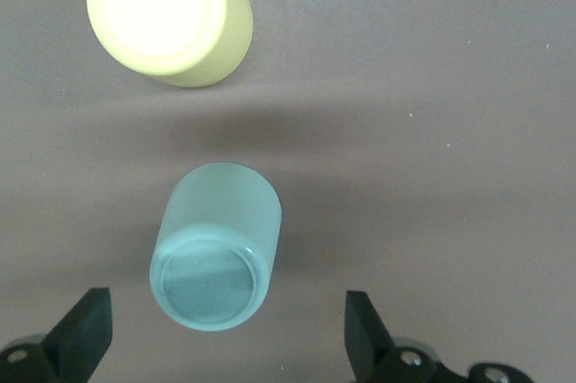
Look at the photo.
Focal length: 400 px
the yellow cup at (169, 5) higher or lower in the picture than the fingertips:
higher
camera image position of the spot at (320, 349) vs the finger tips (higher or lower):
lower
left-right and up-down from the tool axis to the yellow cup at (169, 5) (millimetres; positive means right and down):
[-25, -119]
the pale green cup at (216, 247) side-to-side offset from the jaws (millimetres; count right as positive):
-8
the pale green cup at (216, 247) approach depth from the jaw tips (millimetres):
18
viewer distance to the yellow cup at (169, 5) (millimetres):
157
